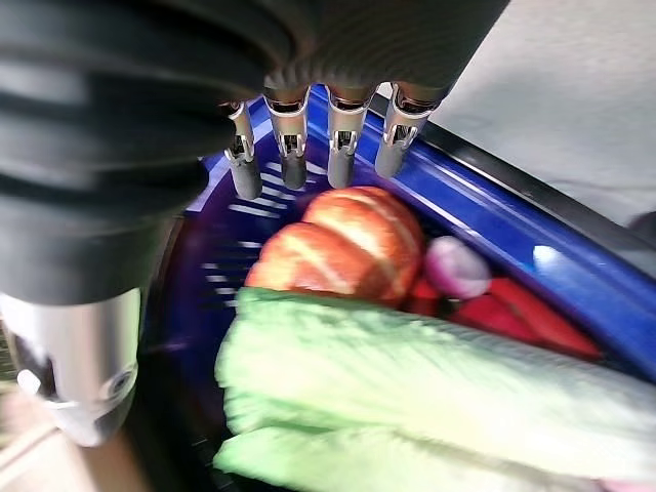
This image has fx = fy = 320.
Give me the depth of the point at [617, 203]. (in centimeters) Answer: approx. 43.4 cm
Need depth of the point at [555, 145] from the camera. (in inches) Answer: approx. 18.6 in
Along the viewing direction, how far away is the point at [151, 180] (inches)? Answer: approx. 1.9 in
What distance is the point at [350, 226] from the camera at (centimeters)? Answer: approx. 25.1 cm
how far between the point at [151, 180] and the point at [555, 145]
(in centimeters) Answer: approx. 59.1 cm
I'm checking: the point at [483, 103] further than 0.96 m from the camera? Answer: no
